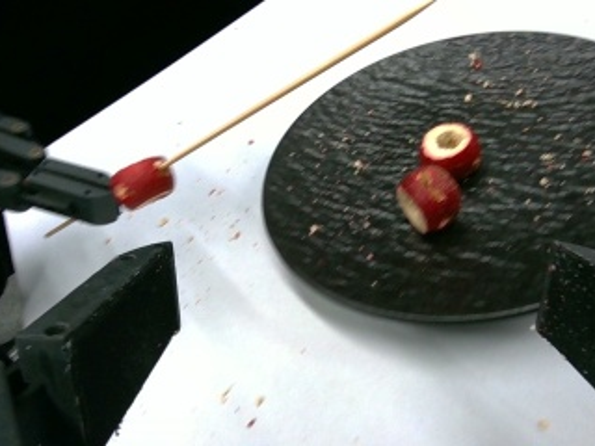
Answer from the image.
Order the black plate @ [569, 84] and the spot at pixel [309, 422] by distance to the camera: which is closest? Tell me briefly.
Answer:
The spot at pixel [309, 422], I think.
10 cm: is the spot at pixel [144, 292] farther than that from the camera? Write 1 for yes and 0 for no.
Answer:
0
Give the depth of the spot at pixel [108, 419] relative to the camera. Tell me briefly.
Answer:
About 6.7 cm.
